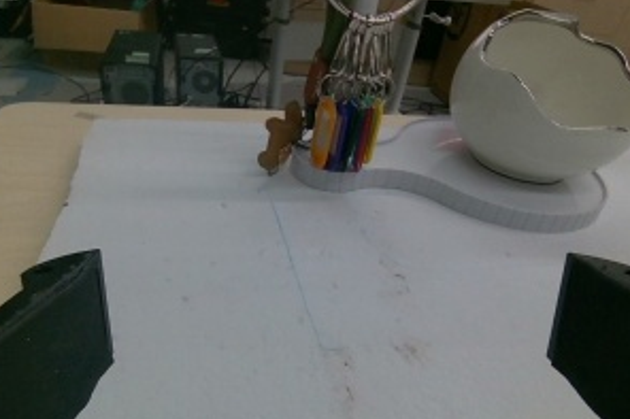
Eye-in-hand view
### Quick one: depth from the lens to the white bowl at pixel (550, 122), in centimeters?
30.0cm

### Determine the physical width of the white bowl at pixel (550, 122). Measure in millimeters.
126mm

